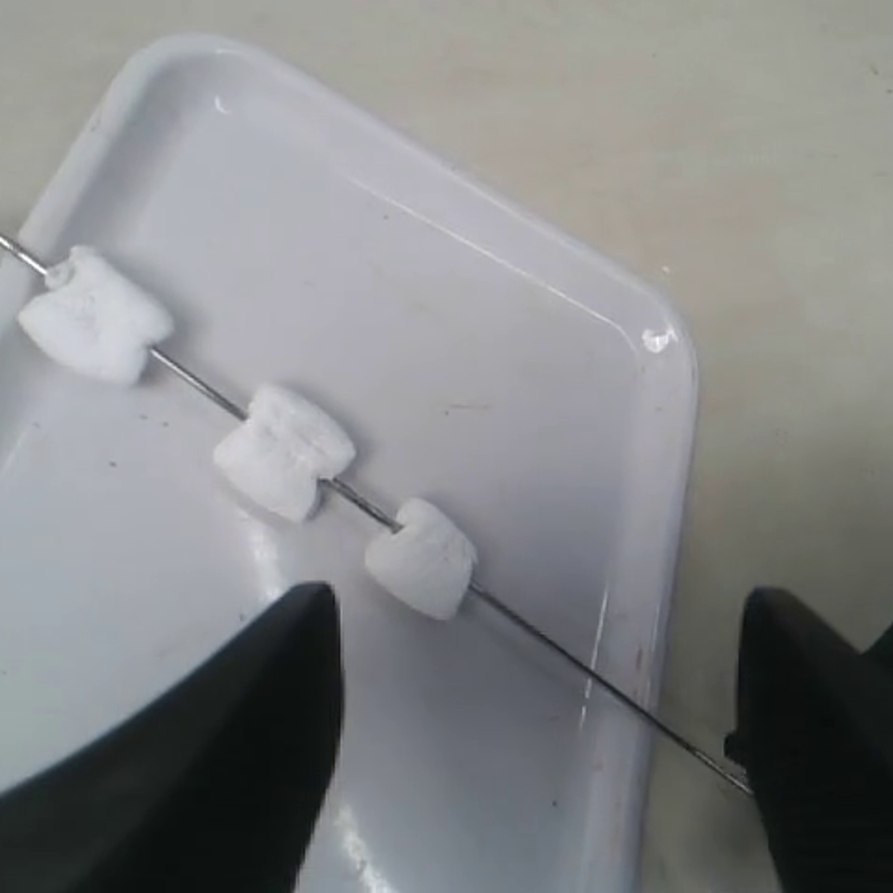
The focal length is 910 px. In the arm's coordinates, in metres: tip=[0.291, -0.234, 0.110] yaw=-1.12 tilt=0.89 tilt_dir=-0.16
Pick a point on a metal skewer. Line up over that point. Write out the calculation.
Metal skewer: pixel (583, 666)
Going straight down, the gripper lands at: (247, 679)
Gap right in the picture ≈ 0.092 m
Gap up in the picture ≈ 0.006 m
Picture right, in the arm's axes = (cos(yaw), sin(yaw)) = (cos(-1.12), sin(-1.12)) = (0.436, -0.900)
Picture up, in the arm's axes = (-sin(yaw), cos(yaw)) = (0.900, 0.436)
Move = gap right × picture right + gap up × picture up = 0.092 × (0.436, -0.900) + 0.006 × (0.900, 0.436) = (0.046, -0.080) m
New position = tip + move = (0.291, -0.234) + (0.046, -0.080) = (0.337, -0.314) m
Distance to move = √(0.046² + (-0.080)²) = 0.092 m
Lined up to begin with (within 0.02 m)? 0.092 ≥ 0.02, so no
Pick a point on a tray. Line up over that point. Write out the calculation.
Tray: pixel (659, 426)
Going straight down, the gripper lands at: (247, 679)
Gap right in the picture ≈ 0.125 m
Gap up in the picture ≈ 0.082 m
Picture right, in the arm's axes = (cos(yaw), sin(yaw)) = (cos(-1.12), sin(-1.12)) = (0.436, -0.900)
Picture up, in the arm's axes = (-sin(yaw), cos(yaw)) = (0.900, 0.436)
Move = gap right × picture right + gap up × picture up = 0.125 × (0.436, -0.900) + 0.082 × (0.900, 0.436) = (0.128, -0.077) m
New position = tip + move = (0.291, -0.234) + (0.128, -0.077) = (0.419, -0.311) m
Distance to move = √(0.128² + (-0.077)²) = 0.149 m
Lined up to begin with (within 0.02 m)? 0.149 ≥ 0.02, so no
